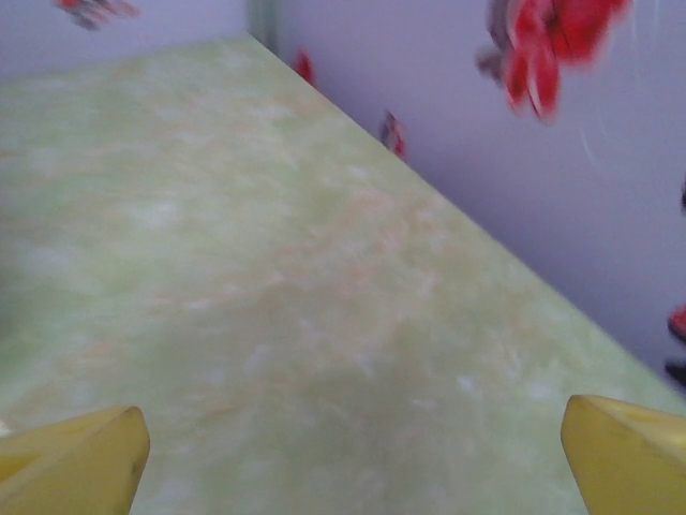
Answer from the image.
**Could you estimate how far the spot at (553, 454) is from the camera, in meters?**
Approx. 0.213 meters.

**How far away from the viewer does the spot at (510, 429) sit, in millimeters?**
Approx. 220 millimeters.

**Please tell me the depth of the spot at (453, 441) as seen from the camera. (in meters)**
Approx. 0.214 meters.

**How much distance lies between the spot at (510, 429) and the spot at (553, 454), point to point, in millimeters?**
Approx. 23 millimeters.

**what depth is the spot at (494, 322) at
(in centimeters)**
Approx. 26.5 centimeters.

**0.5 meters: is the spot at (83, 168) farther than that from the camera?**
Nope.

